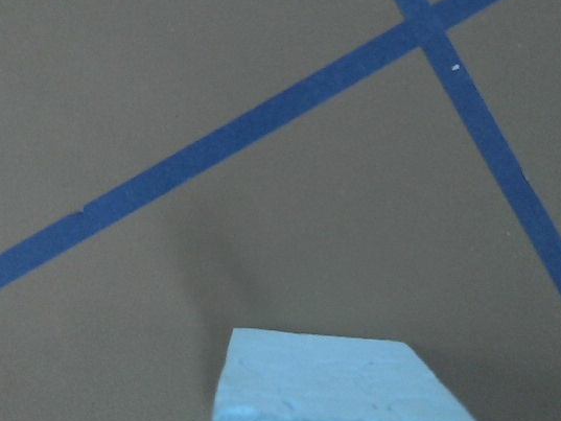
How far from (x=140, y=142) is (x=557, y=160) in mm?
141

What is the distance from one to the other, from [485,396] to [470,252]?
5.1 cm

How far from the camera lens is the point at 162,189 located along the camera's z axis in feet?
0.528

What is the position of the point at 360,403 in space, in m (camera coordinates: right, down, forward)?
(0.019, 0.045, 0.113)

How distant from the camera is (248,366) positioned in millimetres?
130

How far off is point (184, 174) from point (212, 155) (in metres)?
0.011

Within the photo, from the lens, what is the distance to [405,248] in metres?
0.165

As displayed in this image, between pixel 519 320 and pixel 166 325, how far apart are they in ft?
0.397

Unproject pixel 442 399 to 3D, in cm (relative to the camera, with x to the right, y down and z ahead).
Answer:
(4.0, 4.7, 12.0)

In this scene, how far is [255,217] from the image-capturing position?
162 millimetres

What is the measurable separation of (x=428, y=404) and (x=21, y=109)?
0.150 metres

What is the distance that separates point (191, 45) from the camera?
16.0cm

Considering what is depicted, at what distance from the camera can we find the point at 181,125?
16.0 centimetres

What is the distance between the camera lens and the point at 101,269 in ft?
0.529

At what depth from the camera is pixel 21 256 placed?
6.31 inches

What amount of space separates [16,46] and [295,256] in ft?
0.374

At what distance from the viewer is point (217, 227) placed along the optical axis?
162mm

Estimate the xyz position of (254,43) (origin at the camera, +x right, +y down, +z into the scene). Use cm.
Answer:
(-0.9, -5.5, 16.0)
